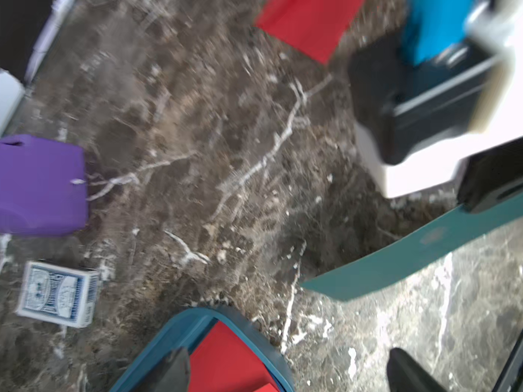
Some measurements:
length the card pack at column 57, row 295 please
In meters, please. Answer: 0.10 m
